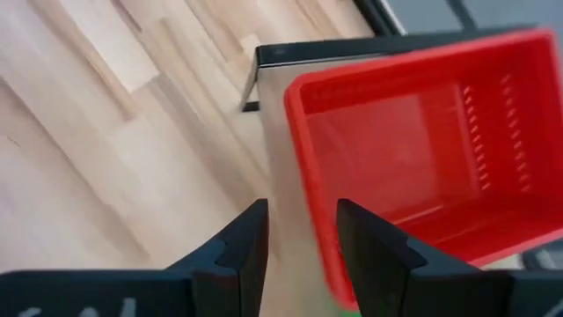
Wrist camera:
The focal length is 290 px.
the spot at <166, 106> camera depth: 32.8 centimeters.
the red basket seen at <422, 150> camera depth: 21.1 centimeters.
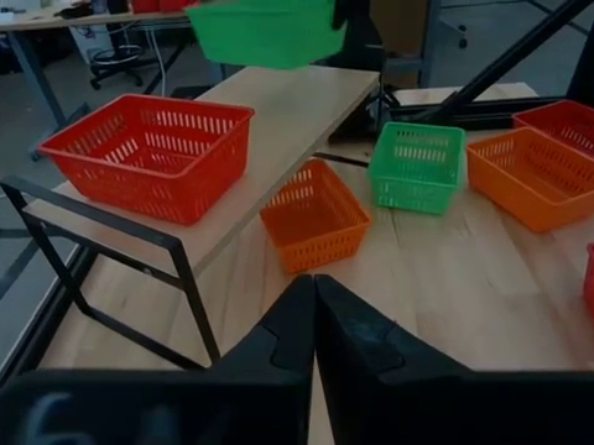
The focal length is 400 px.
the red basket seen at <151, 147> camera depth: 41.4 centimeters.
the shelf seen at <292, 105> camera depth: 47.4 centimeters.
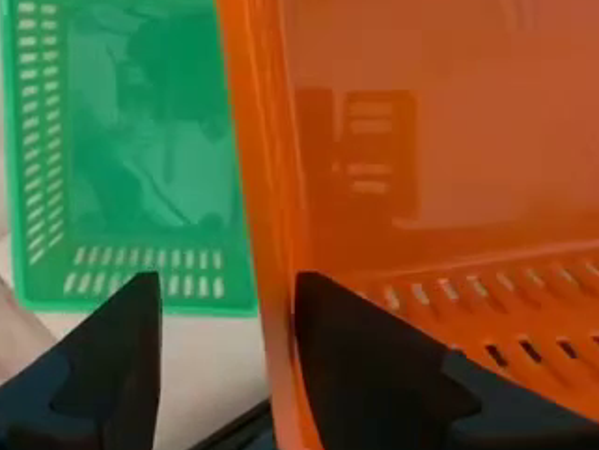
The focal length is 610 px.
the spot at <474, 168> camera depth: 20.4 centimeters.
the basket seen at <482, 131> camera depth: 20.1 centimeters.
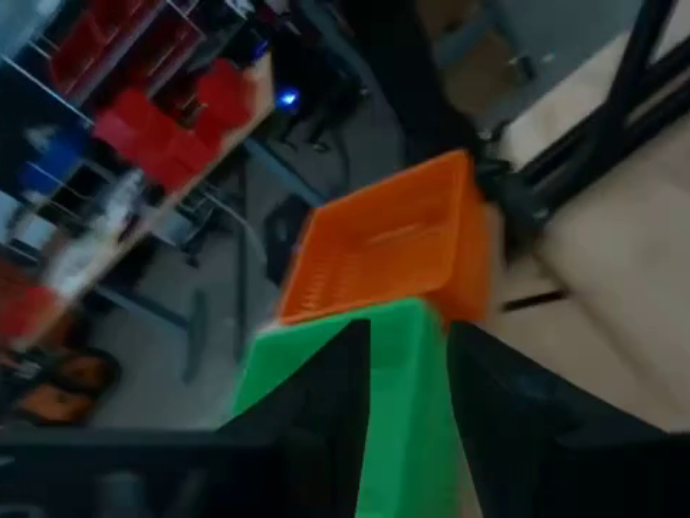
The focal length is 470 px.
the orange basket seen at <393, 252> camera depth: 37.5 centimeters.
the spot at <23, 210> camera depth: 380.0 centimeters.
